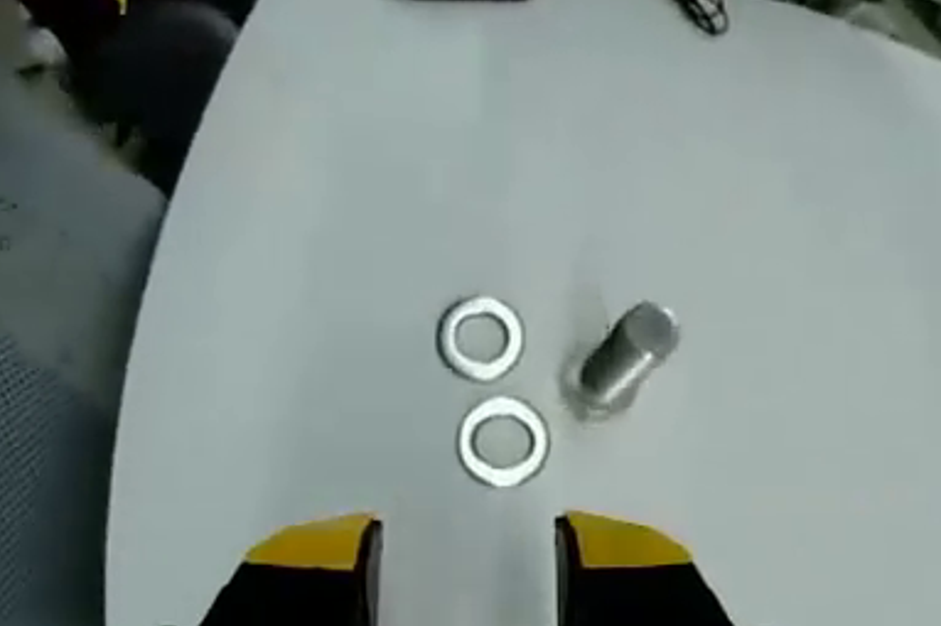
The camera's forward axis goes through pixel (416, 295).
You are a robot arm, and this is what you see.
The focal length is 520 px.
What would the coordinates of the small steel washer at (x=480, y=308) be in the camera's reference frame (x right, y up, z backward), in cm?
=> 1.3, -0.9, -22.2
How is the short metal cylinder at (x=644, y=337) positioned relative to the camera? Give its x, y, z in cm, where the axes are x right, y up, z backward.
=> 5.7, -1.5, -14.6
